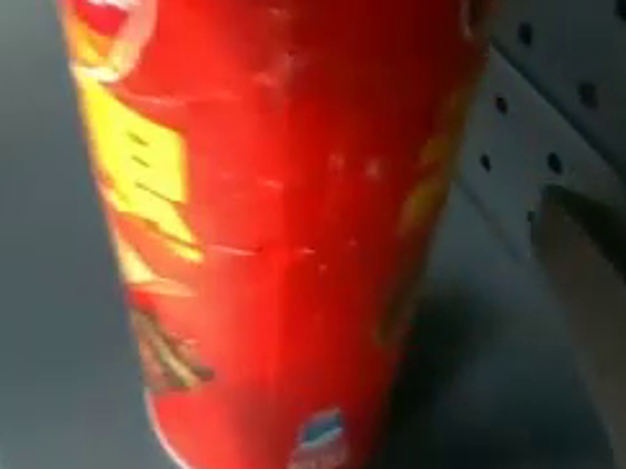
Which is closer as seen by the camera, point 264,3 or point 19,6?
point 264,3

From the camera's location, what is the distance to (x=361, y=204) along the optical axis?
13.3cm

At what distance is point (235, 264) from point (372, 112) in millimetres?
39

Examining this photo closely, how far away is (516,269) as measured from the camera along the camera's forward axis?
280mm

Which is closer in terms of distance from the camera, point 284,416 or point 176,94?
point 176,94

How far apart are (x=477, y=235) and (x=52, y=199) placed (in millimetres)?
145

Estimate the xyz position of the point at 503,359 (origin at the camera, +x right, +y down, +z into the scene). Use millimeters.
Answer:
(54, 37, 263)

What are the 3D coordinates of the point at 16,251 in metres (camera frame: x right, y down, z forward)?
(-0.102, 0.006, 0.278)

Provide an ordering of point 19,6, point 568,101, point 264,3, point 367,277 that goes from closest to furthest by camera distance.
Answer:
point 264,3 → point 367,277 → point 568,101 → point 19,6

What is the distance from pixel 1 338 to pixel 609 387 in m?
0.20

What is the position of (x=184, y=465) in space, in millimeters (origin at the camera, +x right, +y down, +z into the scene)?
(-37, 65, 235)

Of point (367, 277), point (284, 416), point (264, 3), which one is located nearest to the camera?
point (264, 3)

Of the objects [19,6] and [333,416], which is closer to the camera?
[333,416]

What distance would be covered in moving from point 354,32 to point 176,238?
5.1 cm

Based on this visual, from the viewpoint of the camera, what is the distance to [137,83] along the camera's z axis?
111mm

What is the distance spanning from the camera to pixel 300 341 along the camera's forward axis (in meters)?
0.16

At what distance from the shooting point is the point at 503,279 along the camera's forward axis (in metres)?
0.28

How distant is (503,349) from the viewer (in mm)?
265

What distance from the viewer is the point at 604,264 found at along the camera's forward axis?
0.364 feet

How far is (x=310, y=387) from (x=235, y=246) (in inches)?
2.11

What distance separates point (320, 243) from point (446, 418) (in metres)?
0.13

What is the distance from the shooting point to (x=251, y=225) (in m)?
0.13

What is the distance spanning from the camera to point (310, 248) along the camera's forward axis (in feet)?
0.45
